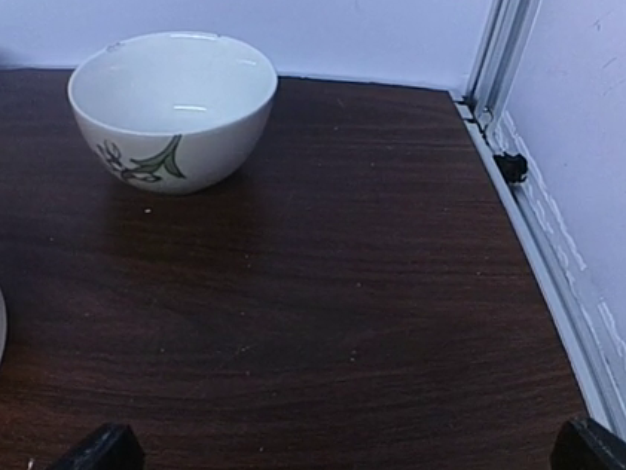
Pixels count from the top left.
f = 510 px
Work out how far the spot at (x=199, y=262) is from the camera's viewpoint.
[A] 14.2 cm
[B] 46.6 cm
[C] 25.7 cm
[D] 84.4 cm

C

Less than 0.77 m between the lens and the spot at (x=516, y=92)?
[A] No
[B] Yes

B

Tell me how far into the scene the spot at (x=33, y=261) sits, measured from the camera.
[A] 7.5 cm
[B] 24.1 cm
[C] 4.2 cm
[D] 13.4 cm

B

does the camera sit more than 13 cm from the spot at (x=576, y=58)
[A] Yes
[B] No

A

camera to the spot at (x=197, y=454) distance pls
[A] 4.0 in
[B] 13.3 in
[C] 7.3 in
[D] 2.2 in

C

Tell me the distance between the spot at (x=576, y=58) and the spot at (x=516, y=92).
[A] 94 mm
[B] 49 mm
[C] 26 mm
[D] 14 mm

A

